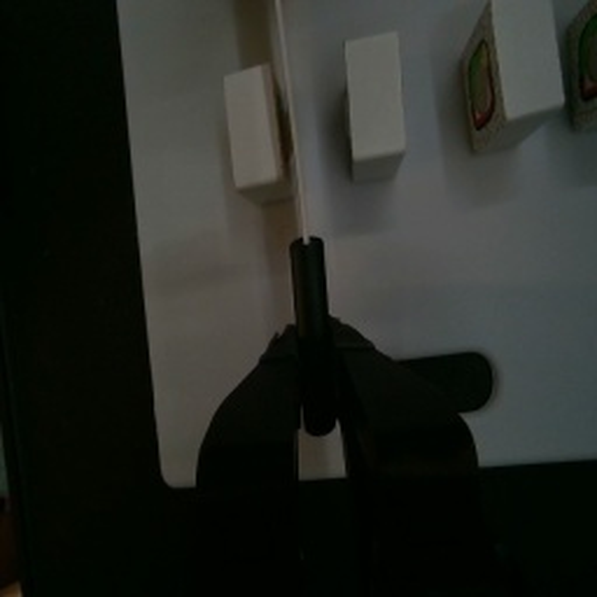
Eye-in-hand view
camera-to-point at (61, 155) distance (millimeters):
200
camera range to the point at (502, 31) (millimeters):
126
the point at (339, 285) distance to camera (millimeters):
177
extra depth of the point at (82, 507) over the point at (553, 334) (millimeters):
41
